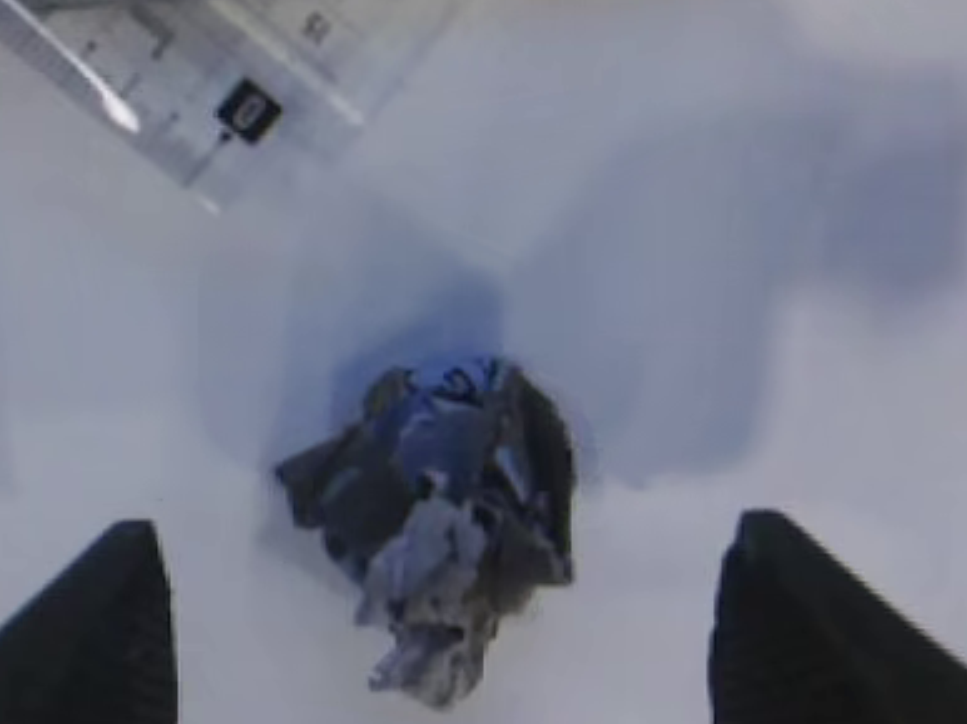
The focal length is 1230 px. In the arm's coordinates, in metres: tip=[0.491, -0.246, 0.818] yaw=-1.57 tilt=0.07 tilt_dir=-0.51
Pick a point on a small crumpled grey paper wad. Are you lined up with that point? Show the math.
Small crumpled grey paper wad: pixel (439, 522)
Where the gripper would land: (435, 550)
Error right in the picture ≈ 0.001 m
Error up in the picture ≈ 0.003 m
Picture right, in the arm's axes = (cos(yaw), sin(yaw)) = (cos(-1.57), sin(-1.57)) = (0.001, -1.000)
Picture up, in the arm's axes = (-sin(yaw), cos(yaw)) = (1.000, 0.001)
Move = error right × picture right + error up × picture up = 0.001 × (0.001, -1.000) + 0.003 × (1.000, 0.001) = (0.003, -0.001) m
Target = tip + move = (0.491, -0.246) + (0.003, -0.001) = (0.494, -0.247) m
Distance to move = √(0.003² + (-0.001)²) = 0.003 m
Lined up (within 0.02 m)? 0.003 < 0.02, so yes
